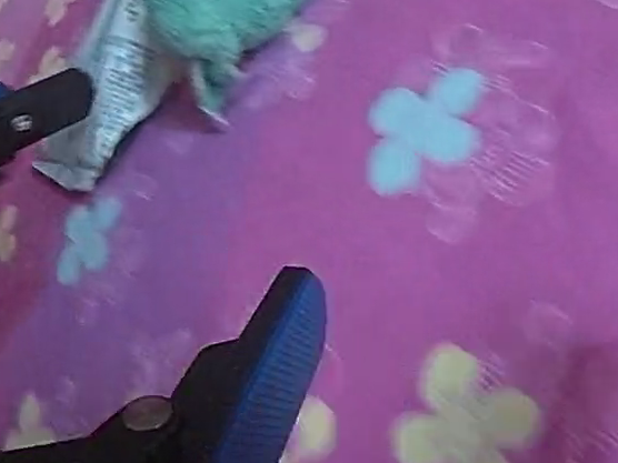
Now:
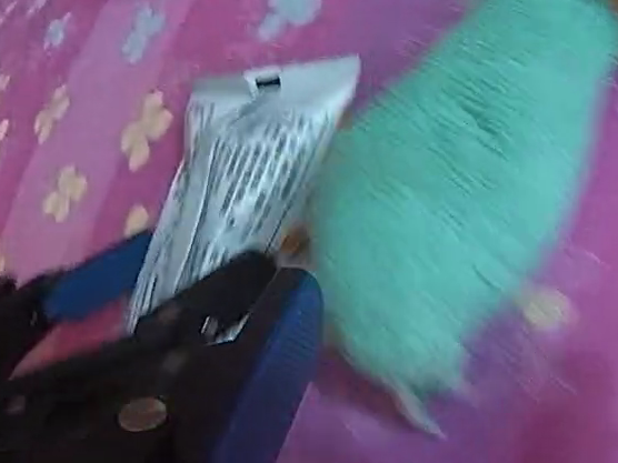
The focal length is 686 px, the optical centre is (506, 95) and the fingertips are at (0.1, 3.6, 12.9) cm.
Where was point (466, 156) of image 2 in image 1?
out of view
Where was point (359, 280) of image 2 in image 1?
out of view
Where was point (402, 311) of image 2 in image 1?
out of view
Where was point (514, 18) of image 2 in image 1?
out of view
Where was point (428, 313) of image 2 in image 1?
[212, 2]
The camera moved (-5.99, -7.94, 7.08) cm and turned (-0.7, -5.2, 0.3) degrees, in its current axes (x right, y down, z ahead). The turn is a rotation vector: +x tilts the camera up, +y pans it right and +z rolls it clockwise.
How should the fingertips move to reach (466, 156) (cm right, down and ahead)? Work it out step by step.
In image 1: out of view, so can't triangulate
Estimated depth ~ 15.8 cm
Right of the camera = (x - centre x) * depth / focal length = (466 - 506) * 15.8 / 686 = -0.9 cm
Down from the camera = (y - centre y) * depth / focal length = (156 - 95) * 15.8 / 686 = 1.4 cm
Offset = (right, down, depth) - fingertips = (-0.9, 1.4, 15.8) - (0.1, 3.6, 12.9) = (-1.0, -2.2, 2.9) cm
Between the fingers? no
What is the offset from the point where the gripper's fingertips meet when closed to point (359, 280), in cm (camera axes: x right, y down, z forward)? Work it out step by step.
In image 1: out of view, so can't triangulate
Estimated depth ~ 14.2 cm
Right of the camera ~ -3.2 cm
Down from the camera ~ 4.0 cm
Offset = (right, down, depth) - fingertips = (-3.2, 4.0, 14.2) - (0.1, 3.6, 12.9) = (-3.3, 0.4, 1.3) cm
Between the fingers? maybe
